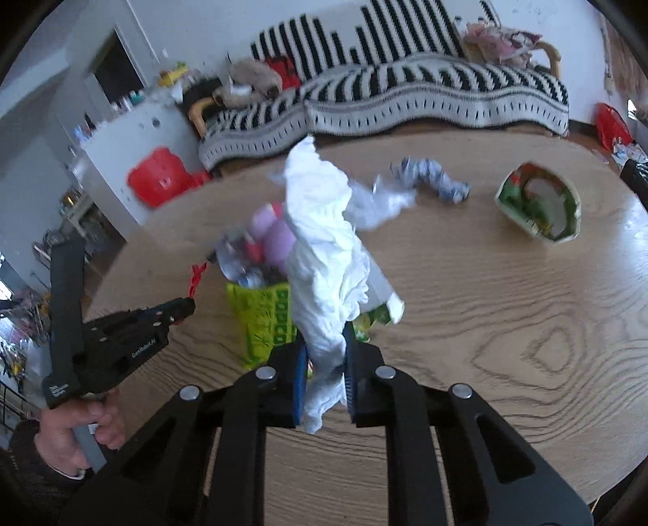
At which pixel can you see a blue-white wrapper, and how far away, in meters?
[433,179], 0.254 meters

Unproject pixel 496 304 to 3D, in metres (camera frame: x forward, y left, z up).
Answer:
(0.168, -0.142, -0.033)

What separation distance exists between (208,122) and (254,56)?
53.8 centimetres

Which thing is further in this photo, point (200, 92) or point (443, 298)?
point (200, 92)

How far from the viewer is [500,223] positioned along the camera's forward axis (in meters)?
0.213

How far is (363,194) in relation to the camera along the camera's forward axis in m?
0.237

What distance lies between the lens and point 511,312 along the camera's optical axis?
6.20 inches

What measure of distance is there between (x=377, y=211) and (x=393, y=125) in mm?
712

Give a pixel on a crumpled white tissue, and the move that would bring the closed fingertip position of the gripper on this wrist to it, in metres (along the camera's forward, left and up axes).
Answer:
(324,243), offset (-0.037, 0.001, 0.044)

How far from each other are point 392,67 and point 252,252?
1.050m

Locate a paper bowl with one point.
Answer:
(538, 205)

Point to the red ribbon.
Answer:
(197, 276)

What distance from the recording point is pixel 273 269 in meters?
0.216

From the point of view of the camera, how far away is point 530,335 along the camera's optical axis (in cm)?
13.9

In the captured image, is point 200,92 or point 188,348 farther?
point 200,92

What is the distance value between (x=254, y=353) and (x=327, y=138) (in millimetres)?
872

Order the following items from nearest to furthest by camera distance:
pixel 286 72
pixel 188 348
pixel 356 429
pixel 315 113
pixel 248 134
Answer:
pixel 356 429 < pixel 188 348 < pixel 315 113 < pixel 248 134 < pixel 286 72

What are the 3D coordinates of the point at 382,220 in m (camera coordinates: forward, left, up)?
(0.244, -0.058, 0.044)

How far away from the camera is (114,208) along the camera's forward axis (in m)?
1.024

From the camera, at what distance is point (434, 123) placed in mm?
711

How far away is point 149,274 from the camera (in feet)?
1.275
